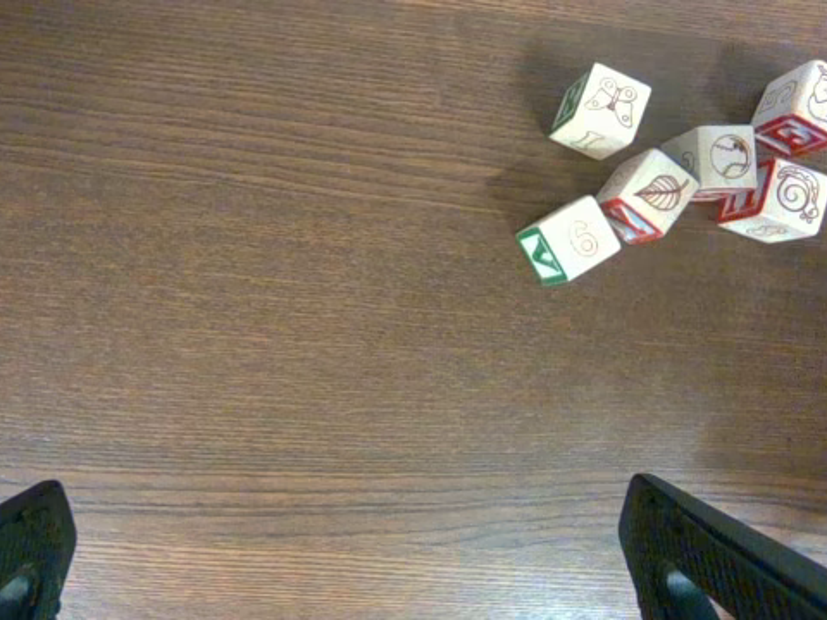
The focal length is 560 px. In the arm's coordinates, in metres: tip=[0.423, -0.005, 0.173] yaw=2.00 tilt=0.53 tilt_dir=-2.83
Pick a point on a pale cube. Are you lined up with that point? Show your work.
Pale cube: at (772, 214)
Where the gripper would land: (325, 404)
Offset right in the picture ≈ 0.212 m
Offset up in the picture ≈ 0.092 m
Picture right, in the arm's axes = (cos(yaw), sin(yaw)) = (cos(2.00), sin(2.00)) = (-0.416, 0.909)
Picture up, in the arm's axes = (-sin(yaw), cos(yaw)) = (-0.909, -0.416)
Move = offset right × picture right + offset up × picture up = 0.212 × (-0.416, 0.909) + 0.092 × (-0.909, -0.416) = (-0.172, 0.154) m
Goal = tip + move = (0.423, -0.005) + (-0.172, 0.154) = (0.251, 0.149) m
Distance to move = √((-0.172)² + 0.154²) = 0.231 m
Lined up (within 0.02 m)? 0.231 ≥ 0.02, so no
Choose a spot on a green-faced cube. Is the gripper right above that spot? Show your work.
Green-faced cube: at (569, 241)
Where the gripper would land: (325, 404)
Offset right in the picture ≈ 0.111 m
Offset up in the picture ≈ 0.077 m
Picture right, in the arm's axes = (cos(yaw), sin(yaw)) = (cos(2.00), sin(2.00)) = (-0.416, 0.909)
Picture up, in the arm's axes = (-sin(yaw), cos(yaw)) = (-0.909, -0.416)
Move = offset right × picture right + offset up × picture up = 0.111 × (-0.416, 0.909) + 0.077 × (-0.909, -0.416) = (-0.116, 0.069) m
Goal = tip + move = (0.423, -0.005) + (-0.116, 0.069) = (0.307, 0.064) m
Distance to move = √((-0.116)² + 0.069²) = 0.135 m
Lined up (within 0.02 m)? 0.135 ≥ 0.02, so no
